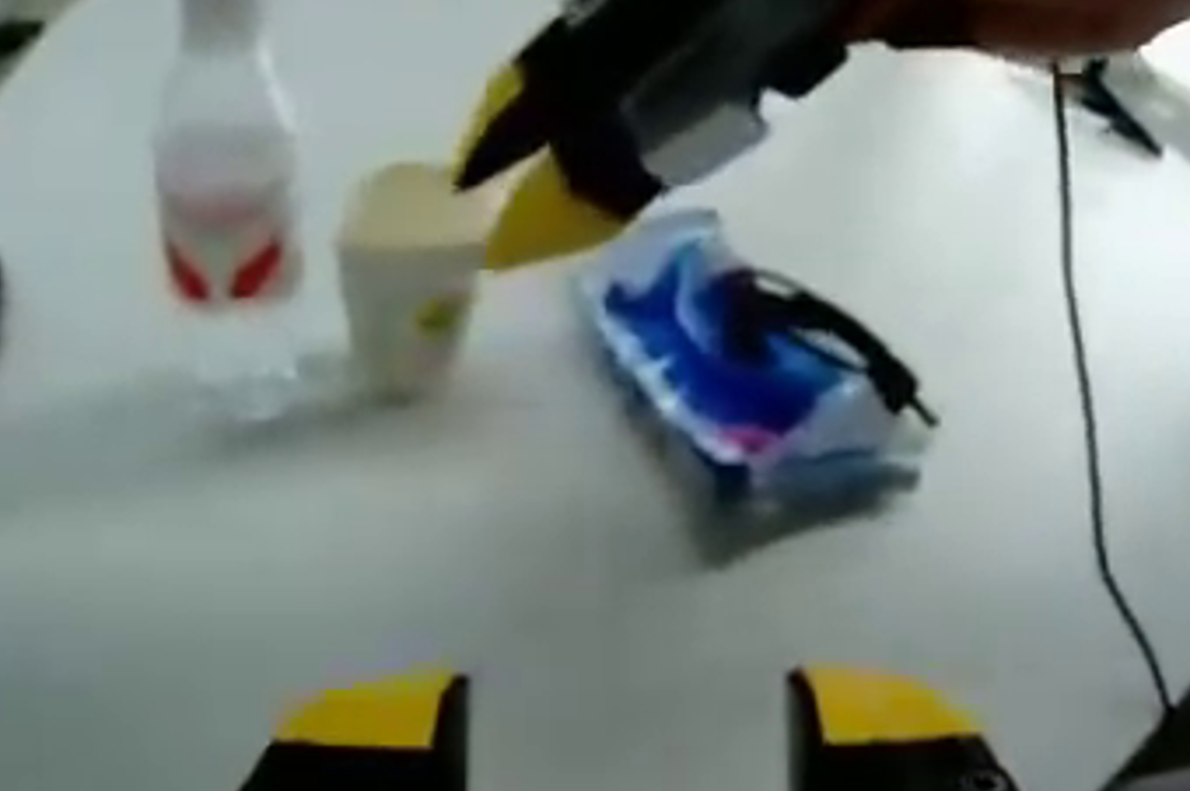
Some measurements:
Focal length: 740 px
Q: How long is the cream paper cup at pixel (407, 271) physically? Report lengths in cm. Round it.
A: About 10 cm.
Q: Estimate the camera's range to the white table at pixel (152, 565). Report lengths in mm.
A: About 215 mm.
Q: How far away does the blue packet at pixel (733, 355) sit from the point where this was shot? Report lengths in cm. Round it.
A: About 34 cm.
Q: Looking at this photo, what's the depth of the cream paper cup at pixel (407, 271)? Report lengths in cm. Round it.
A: About 26 cm.
